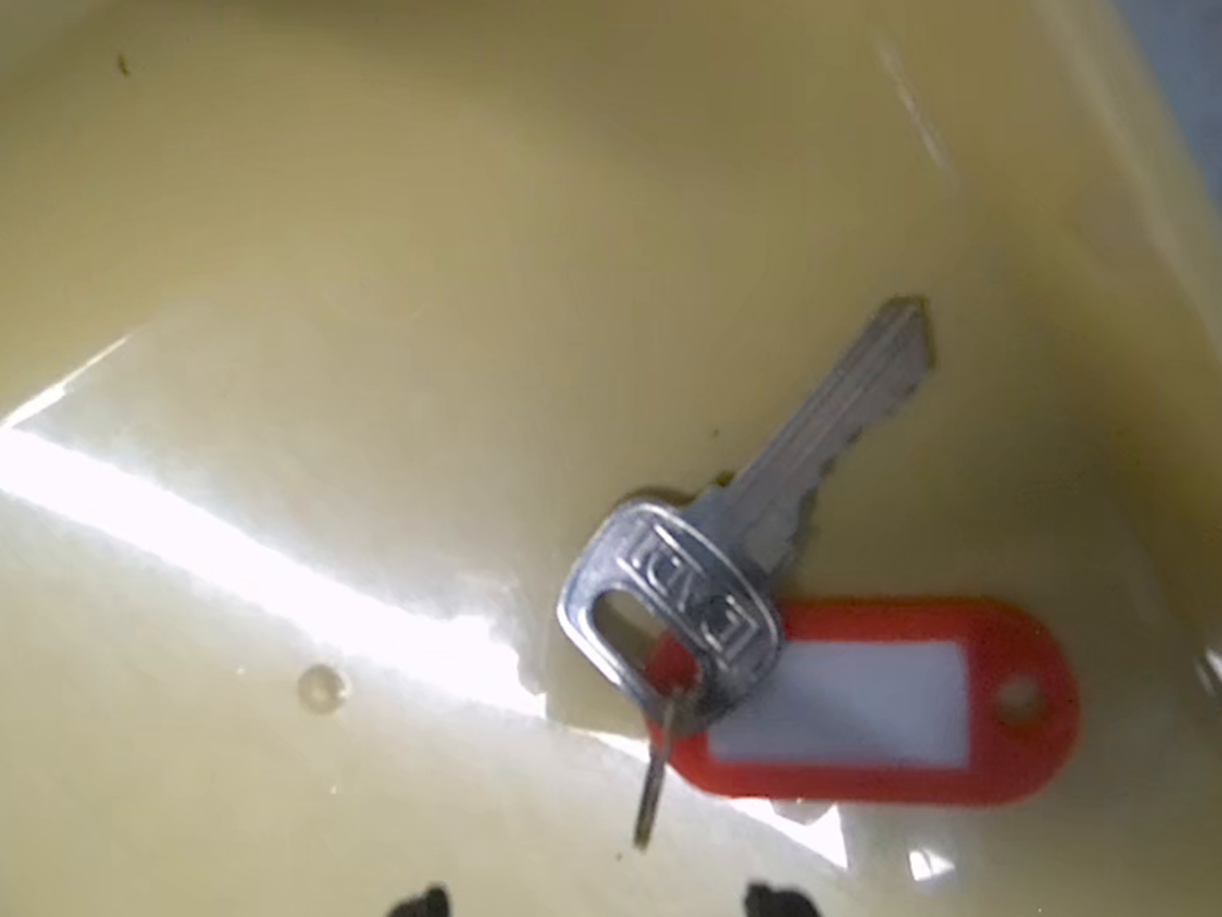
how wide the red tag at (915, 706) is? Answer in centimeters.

Around 2.2 cm across.

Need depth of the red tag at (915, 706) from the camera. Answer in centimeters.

It's about 12.4 cm away.

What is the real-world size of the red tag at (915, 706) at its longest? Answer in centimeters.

It's 3.8 cm long.

